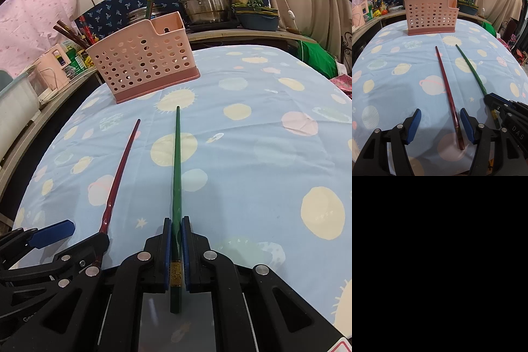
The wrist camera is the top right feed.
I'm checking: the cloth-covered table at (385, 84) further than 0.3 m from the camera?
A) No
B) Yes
A)
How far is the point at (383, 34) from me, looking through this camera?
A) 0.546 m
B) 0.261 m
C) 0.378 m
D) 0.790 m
B)
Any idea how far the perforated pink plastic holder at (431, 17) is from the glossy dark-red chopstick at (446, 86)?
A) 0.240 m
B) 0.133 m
A)
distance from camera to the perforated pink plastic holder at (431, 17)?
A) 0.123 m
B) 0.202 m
B)
